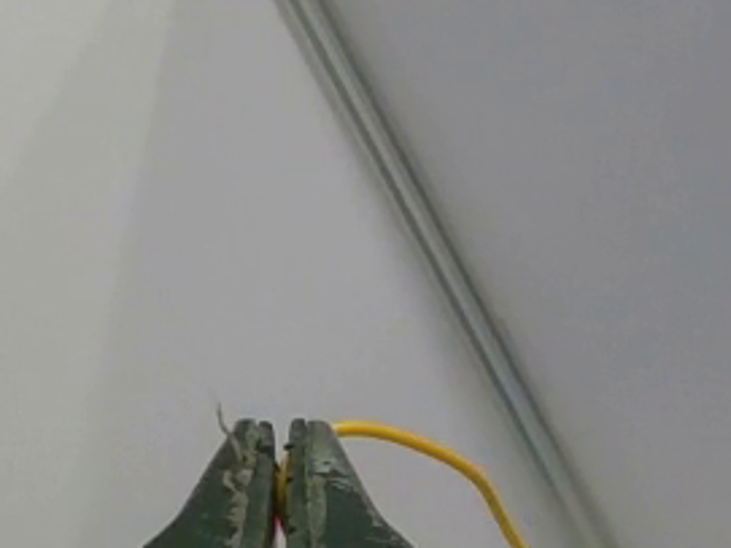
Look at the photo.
[request] Are the camera and the surface at 635,387 separated by more than 3 metres? True or false?
[reply] False
[request] Quick one: depth of the surface at 508,139 in m?
[reply] 1.000
[request] Depth of the surface at 76,114 from the viewer in m?
[reply] 0.867
[request] farther from camera: the surface at 74,390 or the surface at 341,98?
[reply] surface at 341,98
[request] Has the surface at 236,117 got more than 2 metres of space between it and the camera? True or false?
[reply] False
[request] Need depth of the surface at 314,152 from the camera. (Unit: m)
[reply] 1.030
